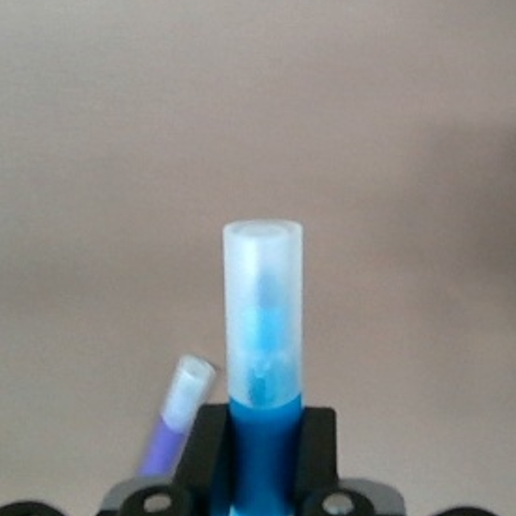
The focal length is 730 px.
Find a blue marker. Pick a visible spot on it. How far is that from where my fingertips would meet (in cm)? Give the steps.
Where the fingertips would meet: pixel (271, 451), depth ≈ 16.4 cm
Blue marker: pixel (262, 249), depth ≈ 13.1 cm
Forward = object depth − fingertip depth = 13.1 − 16.4 = -3.3 cm
Right of the fingertips ≈ 0.1 cm
Down from the fingertips ≈ -4.9 cm
Straight-line distance = √(forward² + right² + down²) = √((-3.3)² + 0.1² + (-4.9)²) = 5.9 cm
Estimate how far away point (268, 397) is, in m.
0.137
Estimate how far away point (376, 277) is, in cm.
31.7
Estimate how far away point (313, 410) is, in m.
0.154
